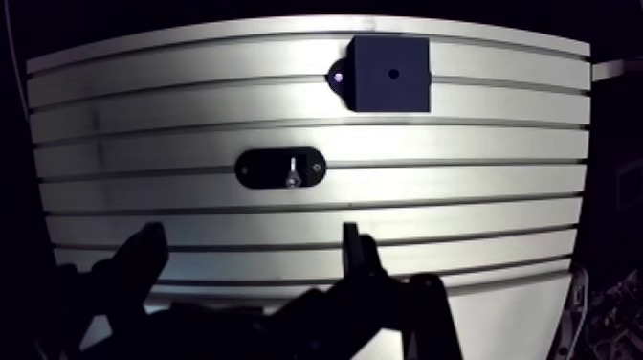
Q1. Give me the depth of the spot at (420,214). Roughly is fine. Tell me briefly.
A1. Maybe 442 mm.

Q2. How far away from the viewer does the spot at (314,247) sit? Roughly is fine. Tell me briefly.
A2. Roughly 452 mm from the viewpoint.

Q3. Work out how far the spot at (541,211) is from the spot at (420,214). Roughly is fine. Tell me briefly.
A3. Roughly 188 mm in a straight line.

Q4. The spot at (359,257) from the spot at (441,139), distance? Roughly is fine. Tell me briefly.
A4. Around 323 mm, point to point.

